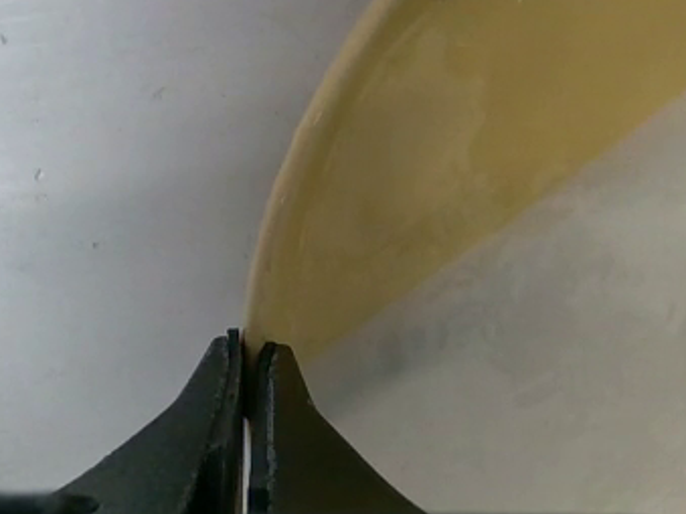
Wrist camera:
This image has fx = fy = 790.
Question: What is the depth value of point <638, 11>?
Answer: Approximately 17.6 centimeters.

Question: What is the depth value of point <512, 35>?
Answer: Approximately 16.8 centimeters.

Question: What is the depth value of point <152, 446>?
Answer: Approximately 9.1 centimeters.

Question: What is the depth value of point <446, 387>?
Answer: Approximately 20.2 centimeters.

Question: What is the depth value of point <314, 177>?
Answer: Approximately 16.4 centimeters.

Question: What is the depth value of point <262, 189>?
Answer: Approximately 17.9 centimeters.

